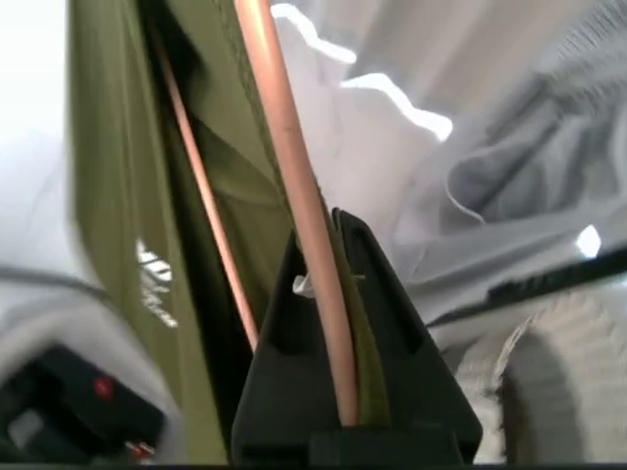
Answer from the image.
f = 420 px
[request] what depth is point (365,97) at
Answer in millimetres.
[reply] It's 1425mm away.
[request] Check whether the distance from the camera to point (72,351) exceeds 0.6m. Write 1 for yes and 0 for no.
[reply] 1
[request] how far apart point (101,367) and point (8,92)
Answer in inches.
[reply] Roughly 34in.
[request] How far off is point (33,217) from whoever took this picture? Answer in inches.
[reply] It's 41in away.
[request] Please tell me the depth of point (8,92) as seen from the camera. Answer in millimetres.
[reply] The camera is 1130mm from point (8,92).
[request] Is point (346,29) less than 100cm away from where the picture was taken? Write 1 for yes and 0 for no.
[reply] 0
